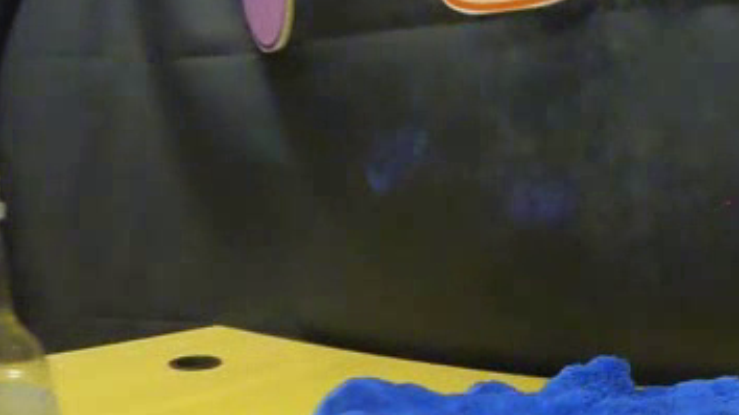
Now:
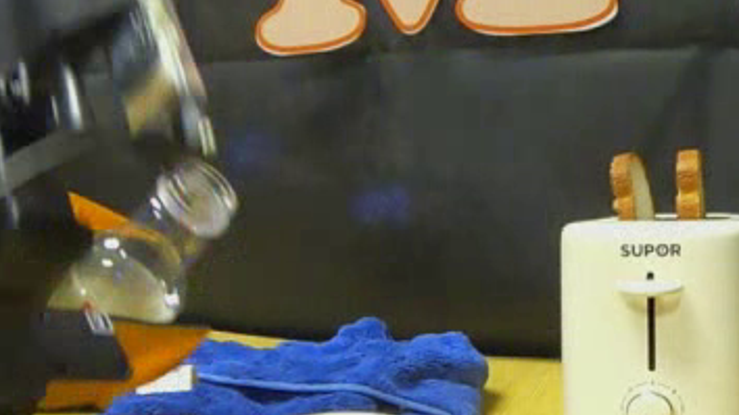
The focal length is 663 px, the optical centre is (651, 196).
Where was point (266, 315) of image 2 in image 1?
[452, 343]
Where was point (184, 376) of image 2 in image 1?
out of view
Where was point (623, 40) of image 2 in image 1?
out of view
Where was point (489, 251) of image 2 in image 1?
out of view
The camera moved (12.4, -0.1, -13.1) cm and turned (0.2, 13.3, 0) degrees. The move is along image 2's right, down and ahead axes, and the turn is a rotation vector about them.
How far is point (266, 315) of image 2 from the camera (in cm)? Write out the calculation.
In image 1: (452, 343)
Lens distortion: too large to triangulate
Depth ≈ 67.8 cm
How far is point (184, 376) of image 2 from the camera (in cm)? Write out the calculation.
In image 1: out of view, so can't triangulate
Depth ≈ 40.1 cm
